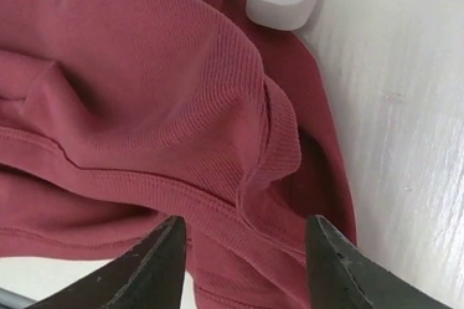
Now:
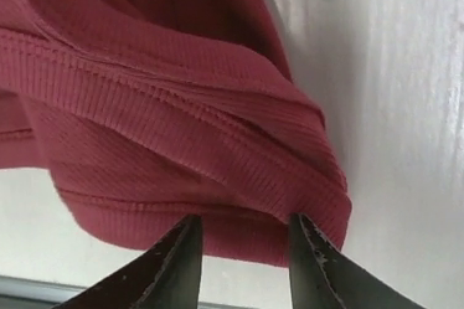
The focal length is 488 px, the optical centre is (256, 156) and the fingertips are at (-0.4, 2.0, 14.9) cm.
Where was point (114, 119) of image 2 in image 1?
[250, 256]
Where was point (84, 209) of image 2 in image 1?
[213, 304]
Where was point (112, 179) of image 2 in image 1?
[238, 289]
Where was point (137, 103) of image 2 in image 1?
[269, 252]
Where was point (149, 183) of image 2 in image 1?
[260, 294]
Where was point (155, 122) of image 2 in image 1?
[276, 264]
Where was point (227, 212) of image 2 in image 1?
out of view
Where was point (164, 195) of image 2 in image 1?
[266, 303]
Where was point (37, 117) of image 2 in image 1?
[199, 241]
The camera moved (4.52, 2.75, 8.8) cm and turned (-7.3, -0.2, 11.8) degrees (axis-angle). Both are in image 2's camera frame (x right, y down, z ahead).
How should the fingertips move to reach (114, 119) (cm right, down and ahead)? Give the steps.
Same point in image 1: (250, 256)
Lens distortion: small
With the camera's turn undone = (250, 256) rotated by (7.3, 0.2, -11.8) degrees = (266, 192)
Parallax in x = 266 - 114 = 152 px
Pixels from centre = 266 - 256 = 10 px
Depth = (focal length * move right - pixels from centre * move ahead) / parallax = (488 * 4.52 - 10 * 8.8) / 152 = (2205.76 - 88) / 152 = 2117.76 / 152 = 13.9 cm
Right of the camera = (x - centre x) * depth / focal length = (114 - 256) * 13.9 / 488 = -4.0 cm
Down from the camera = (y - centre y) * depth / focal length = (119 - 156) * 13.9 / 488 = -1.1 cm
From the fingertips = (right, down, depth) - fingertips = (-4.0, -1.1, 13.9) - (-0.4, 2.0, 14.9) = (-3.6, -3.1, -1.0) cm
Between the fingers? no
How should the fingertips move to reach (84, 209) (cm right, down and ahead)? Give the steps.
Same point in image 1: (213, 304)
Lens distortion: small
With the camera's turn undone = (213, 304) rotated by (7.3, 0.2, -11.8) degrees = (240, 244)
Parallax in x = 240 - 84 = 156 px
Pixels from centre = 240 - 256 = -16 px
Depth = (focal length * move right - pixels from centre * move ahead) / parallax = (488 * 4.52 - (-16) * 8.8) / 156 = (2205.76 - (-140.8)) / 156 = 2346.56 / 156 = 15.0 cm
Right of the camera = (x - centre x) * depth / focal length = (84 - 256) * 15.0 / 488 = -5.3 cm
Down from the camera = (y - centre y) * depth / focal length = (209 - 156) * 15.0 / 488 = 1.6 cm
From the fingertips = (right, down, depth) - fingertips = (-5.3, 1.6, 15.0) - (-0.4, 2.0, 14.9) = (-4.9, -0.4, 0.1) cm
Between the fingers? maybe
